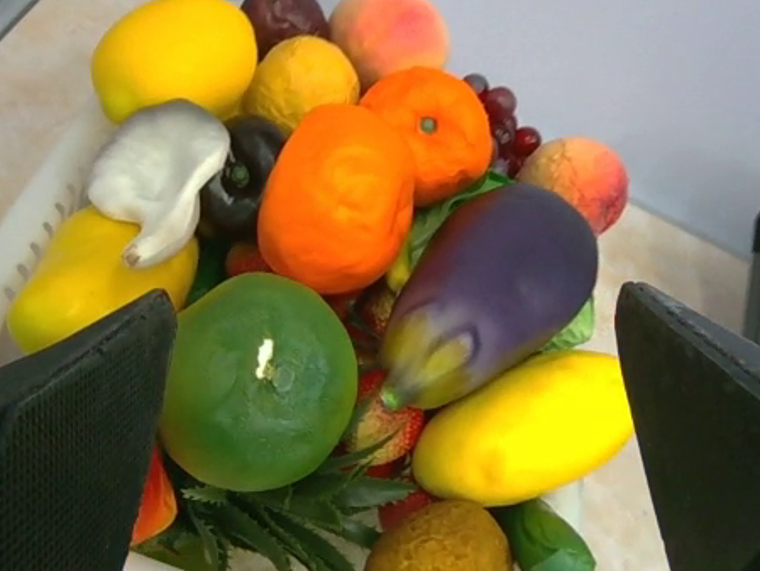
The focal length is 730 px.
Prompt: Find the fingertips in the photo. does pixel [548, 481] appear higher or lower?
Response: lower

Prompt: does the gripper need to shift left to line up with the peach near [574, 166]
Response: no

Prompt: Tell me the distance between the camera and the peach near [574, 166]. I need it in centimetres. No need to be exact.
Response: 42 cm

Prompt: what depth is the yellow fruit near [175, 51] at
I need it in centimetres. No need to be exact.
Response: 33 cm

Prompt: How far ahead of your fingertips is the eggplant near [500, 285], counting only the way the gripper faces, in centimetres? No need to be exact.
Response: 9 cm

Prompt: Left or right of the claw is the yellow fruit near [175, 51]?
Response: left

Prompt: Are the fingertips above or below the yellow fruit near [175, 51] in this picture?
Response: below

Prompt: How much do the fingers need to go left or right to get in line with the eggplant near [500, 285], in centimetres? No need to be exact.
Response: 4 cm to the right

